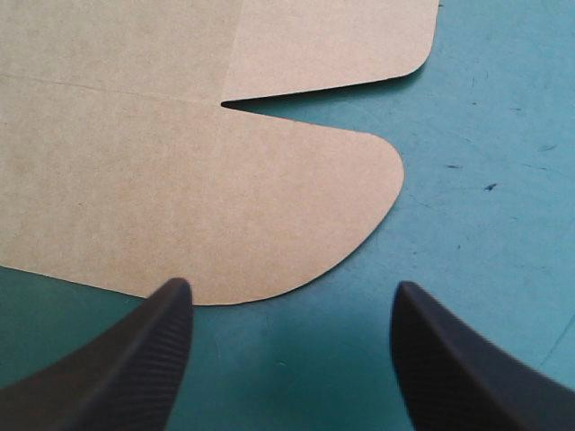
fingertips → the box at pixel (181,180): 12cm
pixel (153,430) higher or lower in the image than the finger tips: lower
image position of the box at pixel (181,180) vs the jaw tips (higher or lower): higher
